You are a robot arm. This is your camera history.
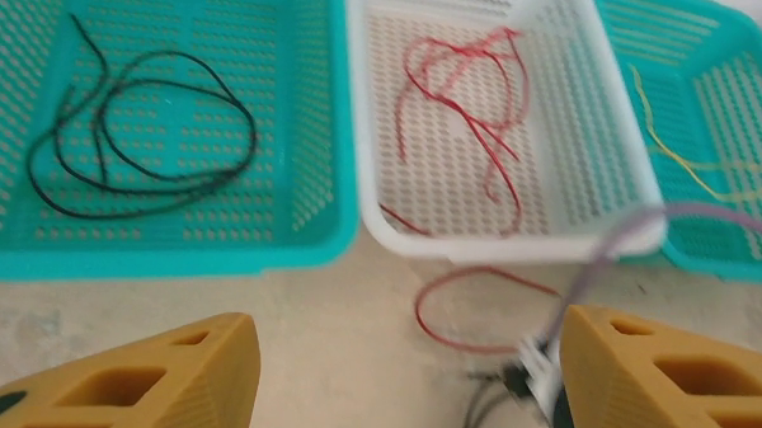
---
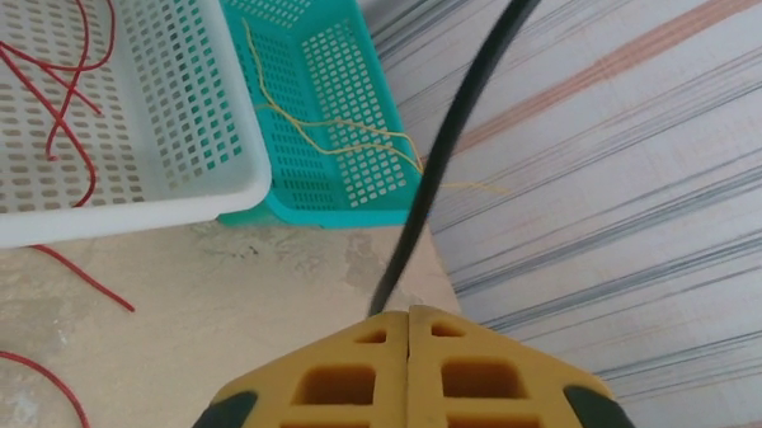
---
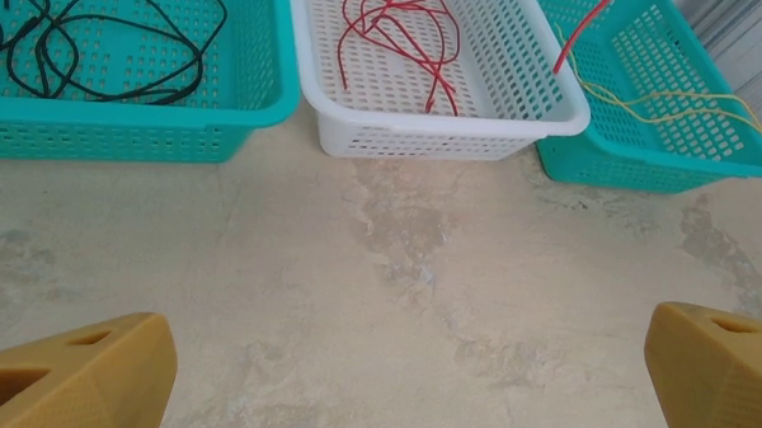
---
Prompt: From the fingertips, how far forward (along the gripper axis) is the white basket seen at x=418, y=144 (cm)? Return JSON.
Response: {"result_cm": 32.5}

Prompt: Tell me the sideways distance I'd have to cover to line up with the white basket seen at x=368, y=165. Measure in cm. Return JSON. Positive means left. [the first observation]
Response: {"left_cm": 2.6}

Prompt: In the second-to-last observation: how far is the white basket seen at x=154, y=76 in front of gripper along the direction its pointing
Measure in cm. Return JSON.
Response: {"result_cm": 35.1}

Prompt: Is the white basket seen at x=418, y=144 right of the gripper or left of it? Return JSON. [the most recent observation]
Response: {"result": "right"}

